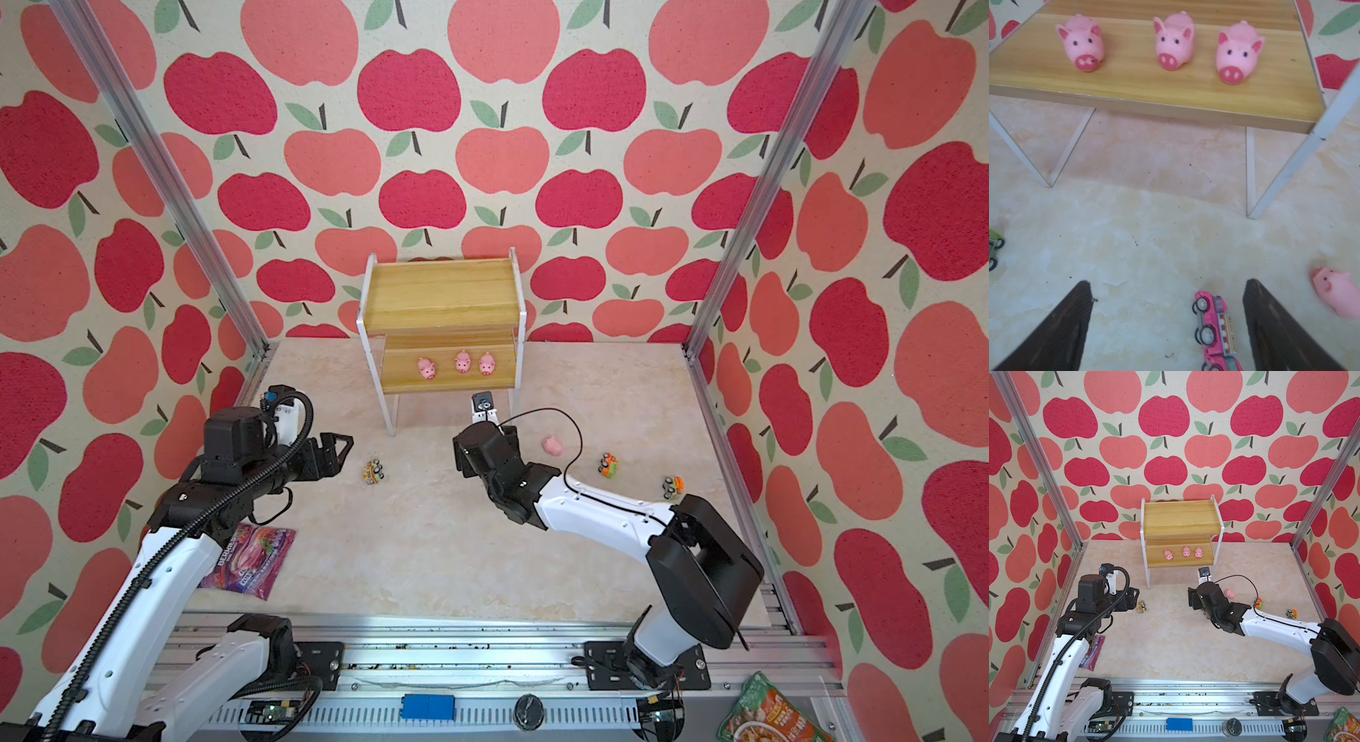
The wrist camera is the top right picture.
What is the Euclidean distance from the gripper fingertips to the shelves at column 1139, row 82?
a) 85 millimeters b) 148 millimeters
b
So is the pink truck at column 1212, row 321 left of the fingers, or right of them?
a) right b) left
a
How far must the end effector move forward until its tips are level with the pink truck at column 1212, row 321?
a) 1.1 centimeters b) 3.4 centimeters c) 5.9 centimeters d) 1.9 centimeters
c
